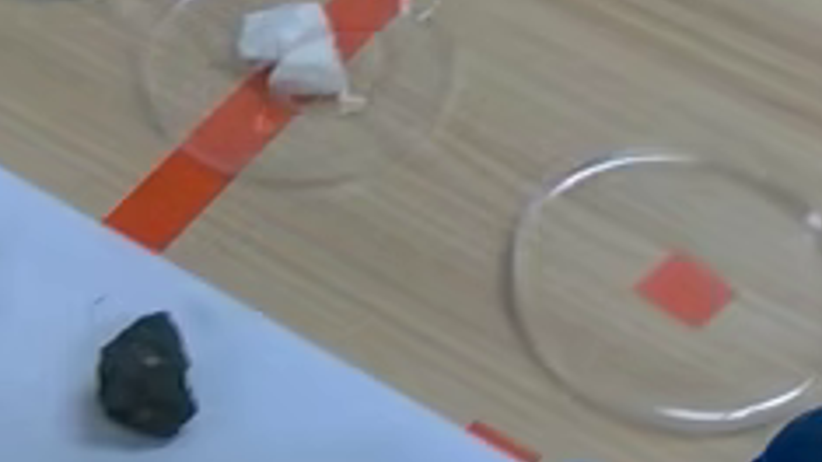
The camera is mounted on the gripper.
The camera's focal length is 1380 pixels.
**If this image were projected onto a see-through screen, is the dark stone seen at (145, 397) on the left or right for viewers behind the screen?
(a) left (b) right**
(b) right

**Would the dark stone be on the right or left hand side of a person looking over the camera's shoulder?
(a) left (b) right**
(a) left

